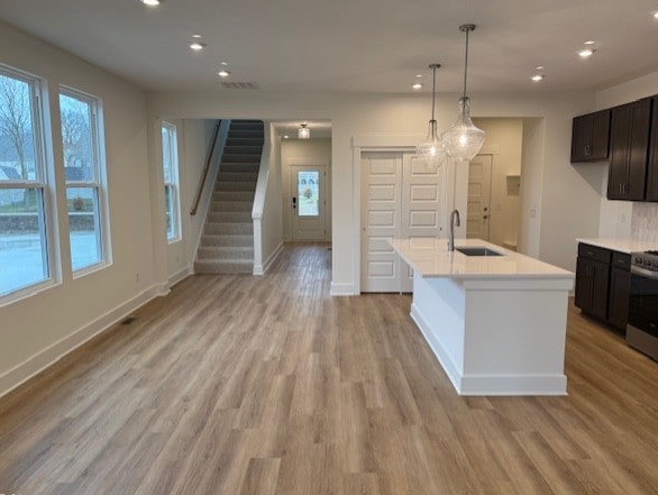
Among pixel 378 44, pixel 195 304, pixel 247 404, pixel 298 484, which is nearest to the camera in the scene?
pixel 298 484

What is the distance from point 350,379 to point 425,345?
107 cm

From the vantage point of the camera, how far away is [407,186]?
20.3 ft

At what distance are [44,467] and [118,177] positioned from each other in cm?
340

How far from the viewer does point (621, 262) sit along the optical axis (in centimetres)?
437

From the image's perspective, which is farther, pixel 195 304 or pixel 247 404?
pixel 195 304

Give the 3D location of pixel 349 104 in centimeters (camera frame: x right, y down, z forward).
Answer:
(28, -189, 596)

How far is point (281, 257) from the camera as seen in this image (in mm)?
9546

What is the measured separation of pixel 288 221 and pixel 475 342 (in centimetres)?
937

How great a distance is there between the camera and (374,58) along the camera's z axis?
4.29 meters

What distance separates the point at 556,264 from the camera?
6.02 metres

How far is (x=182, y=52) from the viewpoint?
4096 millimetres

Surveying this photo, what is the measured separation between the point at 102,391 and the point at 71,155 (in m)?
2.29

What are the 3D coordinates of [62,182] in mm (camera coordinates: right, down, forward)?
(-2381, -582, 4041)

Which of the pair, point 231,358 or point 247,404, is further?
point 231,358

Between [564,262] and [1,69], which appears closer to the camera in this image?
[1,69]

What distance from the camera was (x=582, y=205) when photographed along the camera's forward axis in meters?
5.93

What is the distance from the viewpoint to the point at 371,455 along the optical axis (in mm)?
2550

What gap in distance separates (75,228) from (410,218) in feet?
13.3

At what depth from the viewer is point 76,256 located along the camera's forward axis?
4.40 m

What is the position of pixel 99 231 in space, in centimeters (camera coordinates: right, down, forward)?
(-245, -17, 483)

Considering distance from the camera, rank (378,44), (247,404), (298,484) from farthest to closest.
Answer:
1. (378,44)
2. (247,404)
3. (298,484)

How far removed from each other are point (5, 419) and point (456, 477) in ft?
9.29
